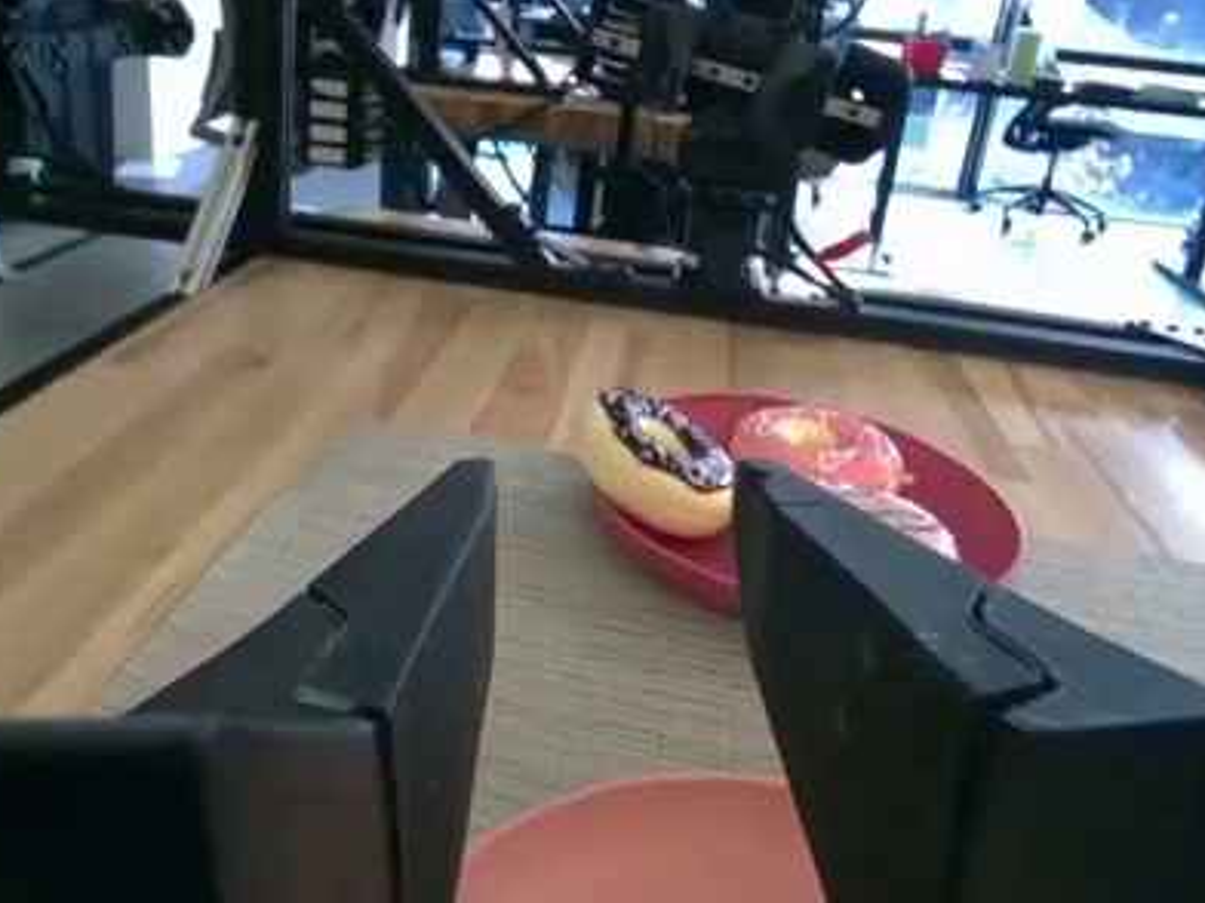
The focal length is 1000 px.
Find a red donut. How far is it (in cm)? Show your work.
Location: (806, 437)
Edges: (738, 424), (903, 462)
Size in pixels = √((903 - 738)² + (462 - 424)²) = 169 px
Real size ≈ 8.0 cm
Distance from the camera = focal length · real size / size in pixels = 1000 · 8.0 / 169 = 47.3 cm
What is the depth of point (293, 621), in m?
0.07
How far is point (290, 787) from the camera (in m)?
0.04
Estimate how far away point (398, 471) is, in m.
0.49
